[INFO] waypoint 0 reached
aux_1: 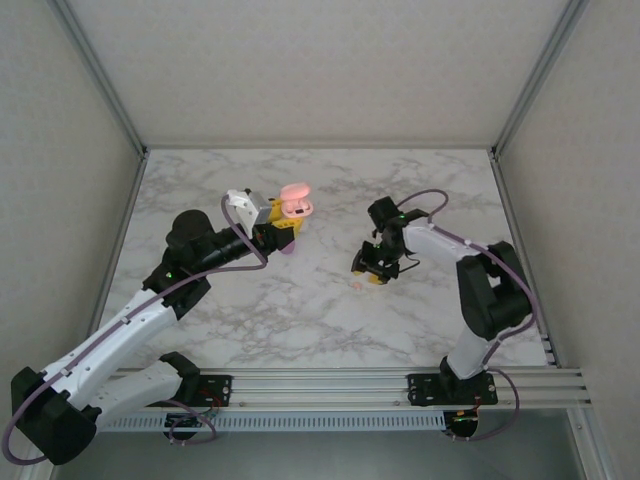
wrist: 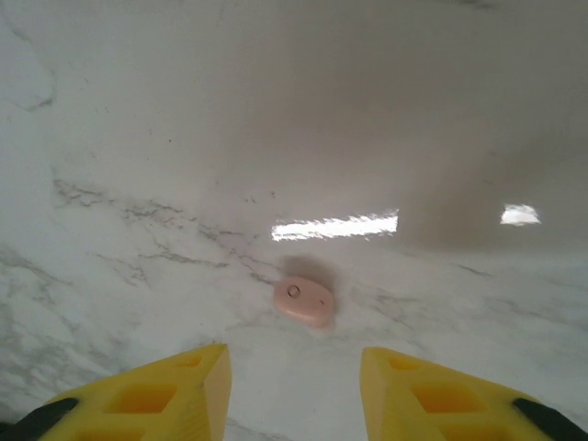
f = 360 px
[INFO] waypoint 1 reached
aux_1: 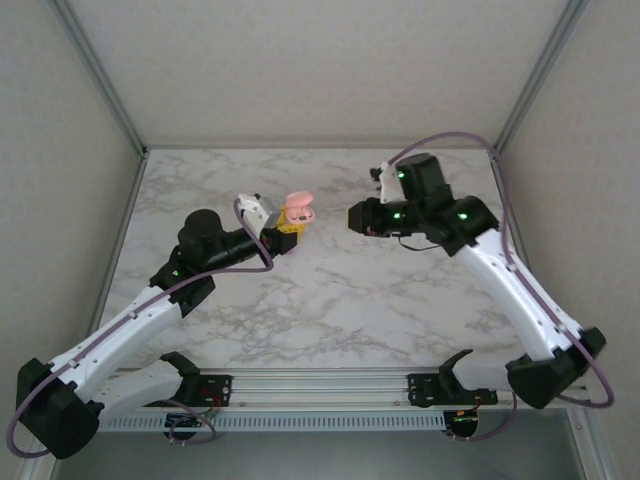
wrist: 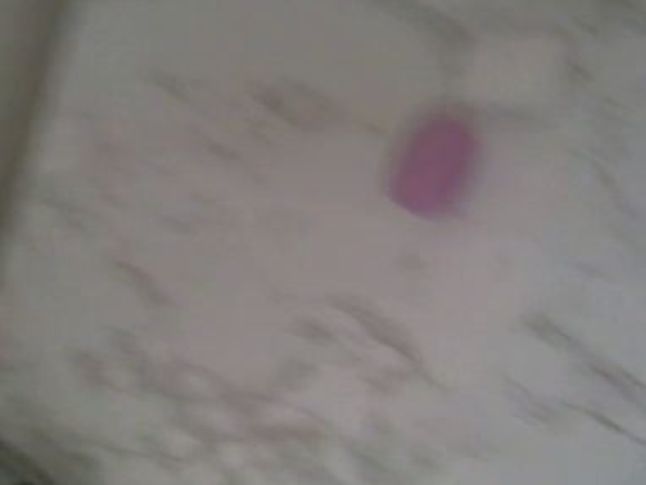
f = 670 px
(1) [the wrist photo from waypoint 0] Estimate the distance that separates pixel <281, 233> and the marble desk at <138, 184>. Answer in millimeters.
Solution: Approx. 60 millimeters.
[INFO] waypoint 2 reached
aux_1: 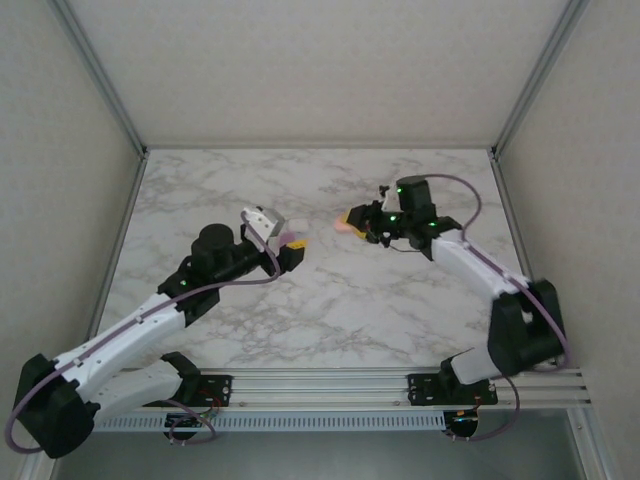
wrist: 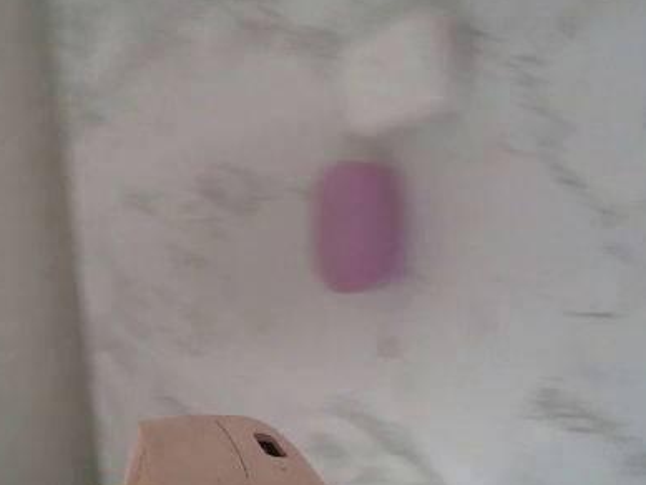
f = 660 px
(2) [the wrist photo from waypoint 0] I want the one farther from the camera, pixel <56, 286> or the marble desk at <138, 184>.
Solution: Pixel <56, 286>.
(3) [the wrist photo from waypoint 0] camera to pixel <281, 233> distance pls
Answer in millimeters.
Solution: Approx. 125 millimeters.
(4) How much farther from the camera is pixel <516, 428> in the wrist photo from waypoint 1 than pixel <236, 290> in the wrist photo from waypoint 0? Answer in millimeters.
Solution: 213 millimeters.
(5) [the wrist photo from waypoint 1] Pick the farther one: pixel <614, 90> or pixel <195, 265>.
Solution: Pixel <195, 265>.
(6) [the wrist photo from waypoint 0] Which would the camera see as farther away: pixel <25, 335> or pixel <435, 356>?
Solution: Pixel <25, 335>.
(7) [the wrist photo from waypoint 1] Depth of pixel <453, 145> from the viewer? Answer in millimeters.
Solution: Approx. 392 millimeters.
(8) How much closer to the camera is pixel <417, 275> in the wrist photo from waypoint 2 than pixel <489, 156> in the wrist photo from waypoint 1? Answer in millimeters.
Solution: 108 millimeters.
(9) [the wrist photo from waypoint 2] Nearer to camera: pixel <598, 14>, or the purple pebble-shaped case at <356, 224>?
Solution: Pixel <598, 14>.
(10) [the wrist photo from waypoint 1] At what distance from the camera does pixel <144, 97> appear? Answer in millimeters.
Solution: Approx. 600 millimeters.
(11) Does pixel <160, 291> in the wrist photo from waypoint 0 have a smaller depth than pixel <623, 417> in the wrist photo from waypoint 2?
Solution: Yes.
